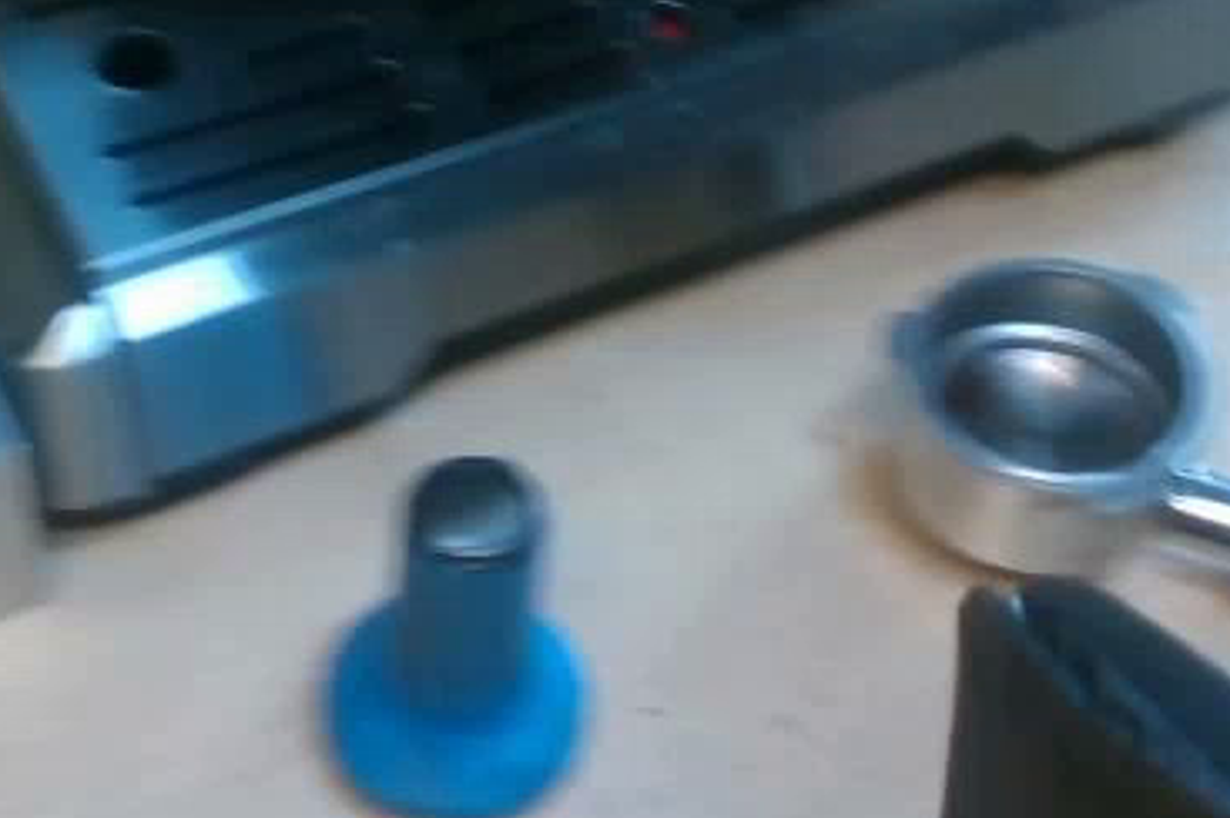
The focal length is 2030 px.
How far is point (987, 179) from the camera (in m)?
0.49
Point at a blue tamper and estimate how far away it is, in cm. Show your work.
Location: (457, 705)
Endpoints: (343, 643), (564, 643)
Size in pixels = 564 - 343 = 221 px
True size ≈ 4.2 cm
Distance from the camera = focal length × true size / size in pixels = 2030 × 4.2 / 221 = 38.6 cm
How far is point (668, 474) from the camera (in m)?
0.43
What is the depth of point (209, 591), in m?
0.41
